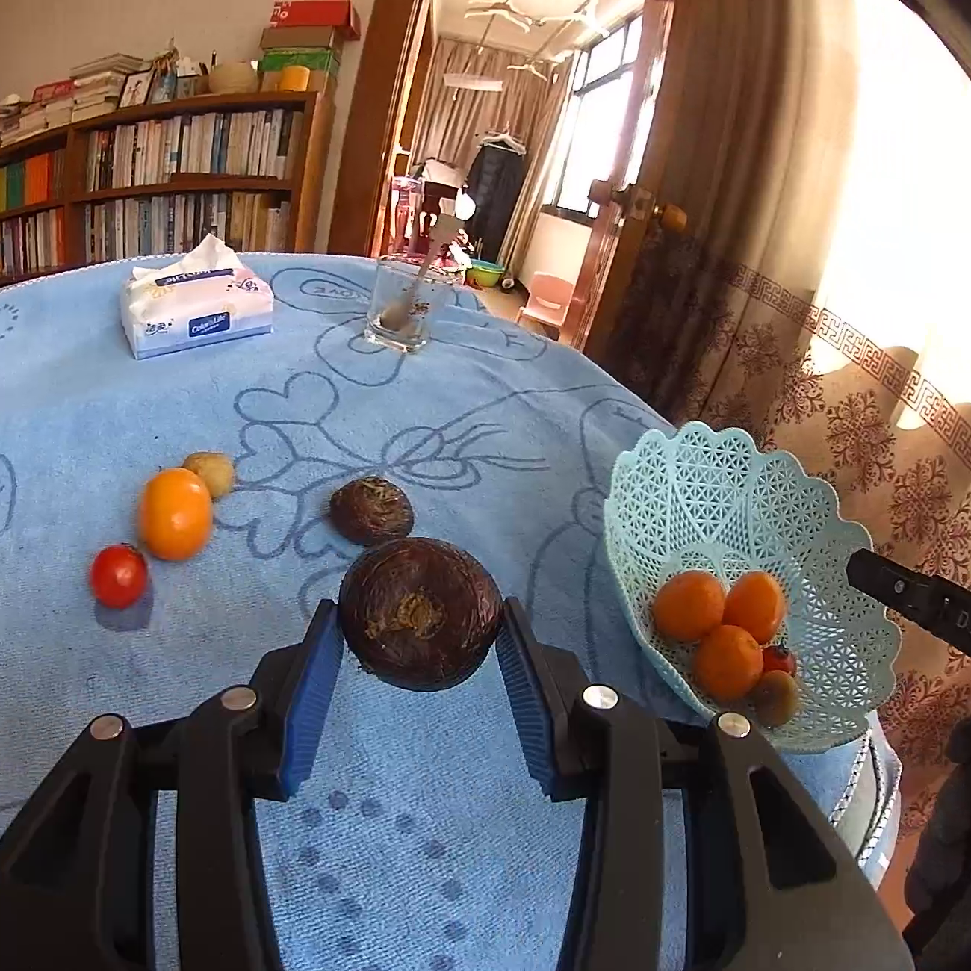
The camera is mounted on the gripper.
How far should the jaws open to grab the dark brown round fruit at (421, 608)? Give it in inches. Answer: 1.6 inches.
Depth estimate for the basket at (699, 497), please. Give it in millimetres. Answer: 263 millimetres.
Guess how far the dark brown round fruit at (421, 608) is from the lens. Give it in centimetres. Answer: 10.7 centimetres.
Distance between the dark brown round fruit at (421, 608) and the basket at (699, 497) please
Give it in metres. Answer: 0.243 metres.
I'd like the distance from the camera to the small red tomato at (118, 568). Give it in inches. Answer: 6.2 inches.
